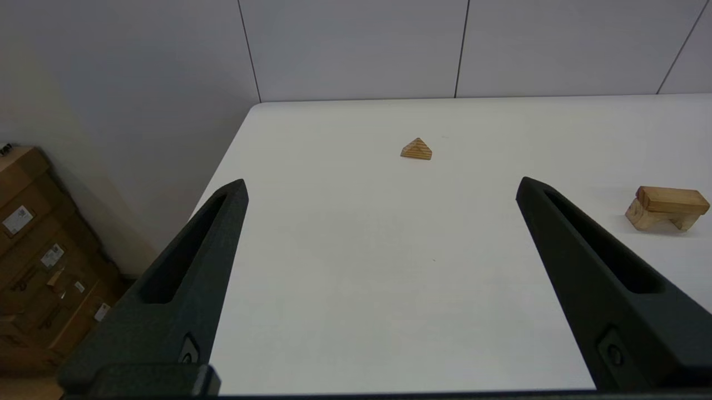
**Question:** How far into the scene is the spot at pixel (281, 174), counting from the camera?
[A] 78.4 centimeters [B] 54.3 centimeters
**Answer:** [B] 54.3 centimeters

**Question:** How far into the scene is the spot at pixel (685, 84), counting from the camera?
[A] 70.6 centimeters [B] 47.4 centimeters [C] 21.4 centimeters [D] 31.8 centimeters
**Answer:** [A] 70.6 centimeters

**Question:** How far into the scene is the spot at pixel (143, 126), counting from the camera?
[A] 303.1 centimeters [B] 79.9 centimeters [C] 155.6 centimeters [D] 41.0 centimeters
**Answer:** [B] 79.9 centimeters

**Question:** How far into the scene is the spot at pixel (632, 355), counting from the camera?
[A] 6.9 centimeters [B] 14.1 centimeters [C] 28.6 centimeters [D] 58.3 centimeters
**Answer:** [A] 6.9 centimeters

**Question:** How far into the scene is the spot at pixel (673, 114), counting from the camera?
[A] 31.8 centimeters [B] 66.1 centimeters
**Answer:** [B] 66.1 centimeters

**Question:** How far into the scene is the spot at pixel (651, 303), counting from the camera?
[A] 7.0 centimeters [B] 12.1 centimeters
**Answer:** [A] 7.0 centimeters

